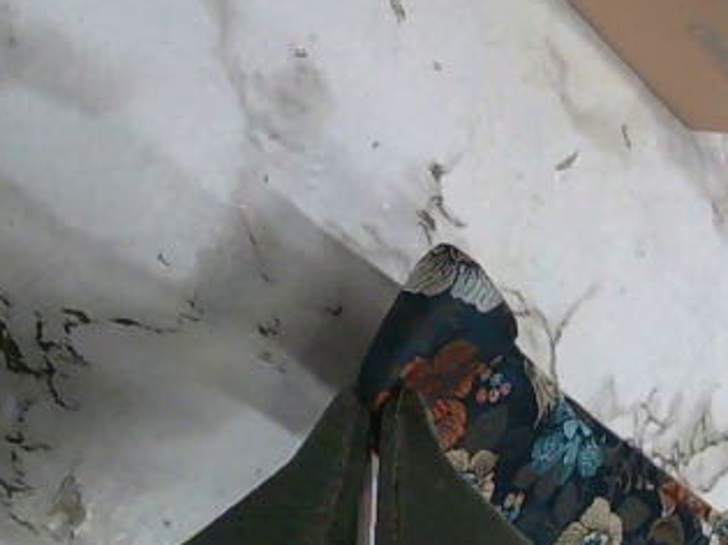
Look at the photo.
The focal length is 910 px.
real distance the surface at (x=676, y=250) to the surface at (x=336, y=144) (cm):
10.4
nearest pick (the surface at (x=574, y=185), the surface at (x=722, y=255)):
surface at (x=574, y=185)
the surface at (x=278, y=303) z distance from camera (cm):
16.9
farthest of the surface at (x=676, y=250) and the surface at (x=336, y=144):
surface at (x=676, y=250)
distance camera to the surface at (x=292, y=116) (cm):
16.3
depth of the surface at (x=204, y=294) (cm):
16.1
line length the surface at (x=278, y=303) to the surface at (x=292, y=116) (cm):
3.4
